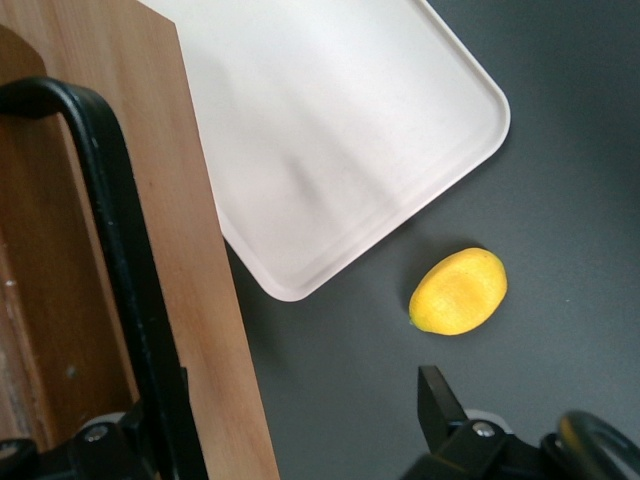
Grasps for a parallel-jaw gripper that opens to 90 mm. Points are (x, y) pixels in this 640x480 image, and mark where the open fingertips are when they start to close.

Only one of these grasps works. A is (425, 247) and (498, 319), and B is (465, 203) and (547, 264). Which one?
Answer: A

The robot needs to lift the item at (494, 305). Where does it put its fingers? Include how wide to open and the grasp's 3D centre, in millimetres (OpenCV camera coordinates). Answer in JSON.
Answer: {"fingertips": [[420, 259], [490, 319]], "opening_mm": 76, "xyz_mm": [111, 41, 326]}

